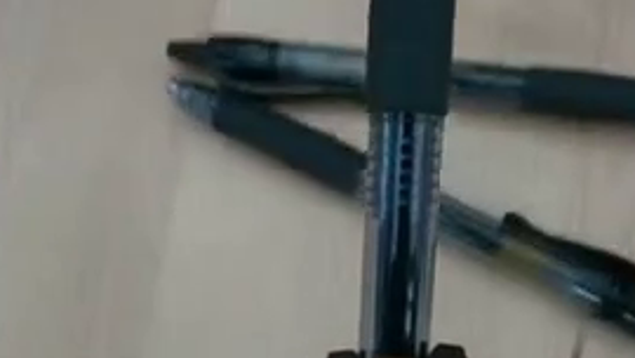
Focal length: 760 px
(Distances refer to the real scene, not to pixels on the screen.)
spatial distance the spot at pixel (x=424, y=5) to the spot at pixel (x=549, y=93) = 9.6 cm
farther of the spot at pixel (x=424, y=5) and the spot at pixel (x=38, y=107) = The spot at pixel (x=38, y=107)
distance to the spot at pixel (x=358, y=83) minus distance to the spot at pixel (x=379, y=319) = 9.7 cm
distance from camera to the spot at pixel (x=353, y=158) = 18.2 cm
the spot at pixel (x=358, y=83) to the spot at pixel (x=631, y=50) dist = 6.7 cm
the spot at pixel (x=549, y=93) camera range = 18.2 cm
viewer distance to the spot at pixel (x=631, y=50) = 19.0 cm
